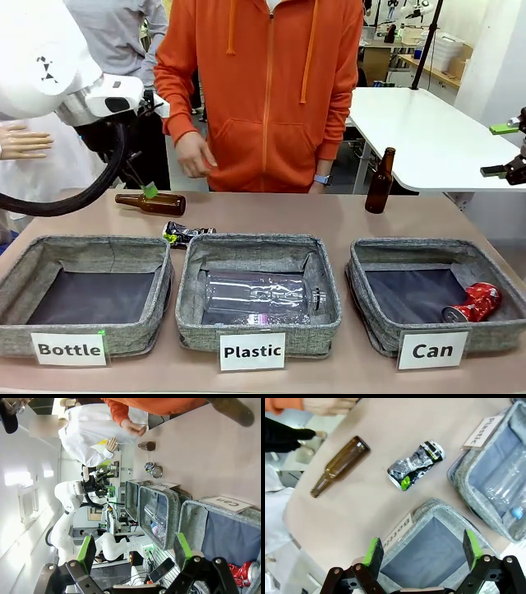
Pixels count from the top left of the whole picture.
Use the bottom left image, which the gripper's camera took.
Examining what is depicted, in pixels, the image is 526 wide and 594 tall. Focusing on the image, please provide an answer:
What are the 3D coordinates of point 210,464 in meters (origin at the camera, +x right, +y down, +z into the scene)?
(0.245, -0.105, 0.399)

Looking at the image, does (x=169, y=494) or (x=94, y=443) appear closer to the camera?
(x=169, y=494)

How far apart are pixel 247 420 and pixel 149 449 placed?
57.3 cm

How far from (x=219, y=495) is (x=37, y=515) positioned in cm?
360.2

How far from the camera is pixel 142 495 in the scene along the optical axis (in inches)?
29.43

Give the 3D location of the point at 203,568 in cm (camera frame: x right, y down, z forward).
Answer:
(5.2, 5.0, 8.8)

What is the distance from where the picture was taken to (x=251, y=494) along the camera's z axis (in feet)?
0.863

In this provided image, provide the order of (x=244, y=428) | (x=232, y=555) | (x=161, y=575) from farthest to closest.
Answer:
(x=161, y=575) → (x=232, y=555) → (x=244, y=428)

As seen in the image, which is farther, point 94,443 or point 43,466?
point 43,466

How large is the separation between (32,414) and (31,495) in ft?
5.810

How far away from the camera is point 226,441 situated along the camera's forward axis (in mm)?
327

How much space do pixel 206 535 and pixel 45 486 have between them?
4.140 m

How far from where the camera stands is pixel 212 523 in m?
0.382

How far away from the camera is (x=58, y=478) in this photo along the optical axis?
4.988 m

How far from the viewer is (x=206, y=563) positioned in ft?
0.303

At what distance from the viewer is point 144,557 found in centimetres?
109.7

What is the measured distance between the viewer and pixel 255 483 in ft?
0.826

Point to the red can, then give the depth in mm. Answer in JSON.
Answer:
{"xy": [244, 574], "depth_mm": 218}
